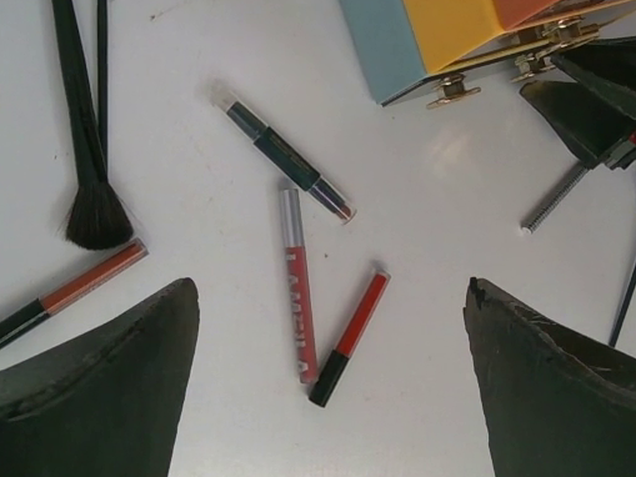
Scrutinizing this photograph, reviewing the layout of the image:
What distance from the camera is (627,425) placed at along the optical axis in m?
0.07

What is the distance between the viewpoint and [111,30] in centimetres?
34.2

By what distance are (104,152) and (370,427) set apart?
261 millimetres

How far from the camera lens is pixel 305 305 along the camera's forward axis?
36.7 centimetres

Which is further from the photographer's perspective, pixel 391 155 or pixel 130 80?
pixel 391 155

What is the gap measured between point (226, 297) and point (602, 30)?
417 millimetres

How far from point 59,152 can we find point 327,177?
0.17 metres

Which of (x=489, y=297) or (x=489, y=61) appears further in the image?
(x=489, y=61)

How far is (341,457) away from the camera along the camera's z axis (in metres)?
0.38

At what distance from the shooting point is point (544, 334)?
0.328 feet

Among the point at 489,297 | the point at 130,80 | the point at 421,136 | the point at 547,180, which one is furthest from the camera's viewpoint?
the point at 547,180

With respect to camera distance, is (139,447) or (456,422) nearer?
(139,447)

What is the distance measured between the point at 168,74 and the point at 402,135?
0.575 ft

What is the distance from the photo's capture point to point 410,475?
0.40 metres

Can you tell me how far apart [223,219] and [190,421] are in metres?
0.13

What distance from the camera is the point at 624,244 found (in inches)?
18.91

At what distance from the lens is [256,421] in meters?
0.36

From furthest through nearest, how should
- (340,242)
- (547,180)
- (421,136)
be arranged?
(547,180) → (421,136) → (340,242)

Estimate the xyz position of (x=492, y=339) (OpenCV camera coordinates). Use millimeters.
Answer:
(40, 23, 121)

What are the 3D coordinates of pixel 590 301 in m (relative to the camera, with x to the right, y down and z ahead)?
(0.240, 0.055, 0.464)

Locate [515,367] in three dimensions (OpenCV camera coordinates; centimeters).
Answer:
(4.0, 2.6, 10.7)

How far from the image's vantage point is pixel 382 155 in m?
0.40

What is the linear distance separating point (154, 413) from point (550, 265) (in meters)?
0.41
